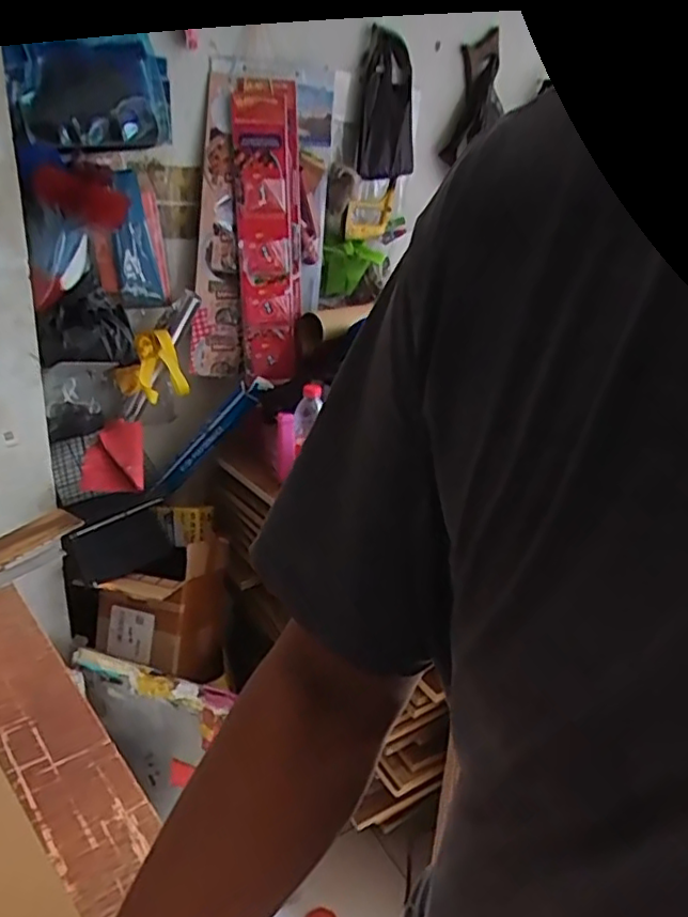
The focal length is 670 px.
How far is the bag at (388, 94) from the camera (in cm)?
136.8
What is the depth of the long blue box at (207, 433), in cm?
138.0
